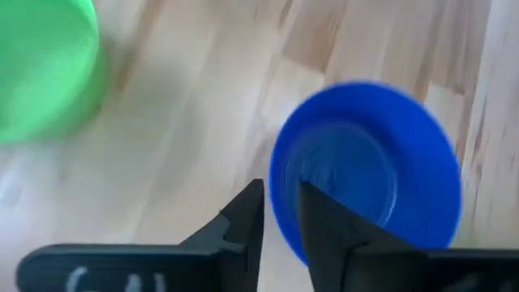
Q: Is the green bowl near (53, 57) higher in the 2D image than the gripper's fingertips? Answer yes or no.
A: yes
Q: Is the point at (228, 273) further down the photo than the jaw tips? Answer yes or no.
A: yes
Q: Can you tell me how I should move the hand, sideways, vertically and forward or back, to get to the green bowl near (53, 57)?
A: 14.5 cm to the left, 5.3 cm up and 8.1 cm forward
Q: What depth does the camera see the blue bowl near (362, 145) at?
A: 15.5 cm
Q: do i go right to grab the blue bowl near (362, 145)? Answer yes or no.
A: yes
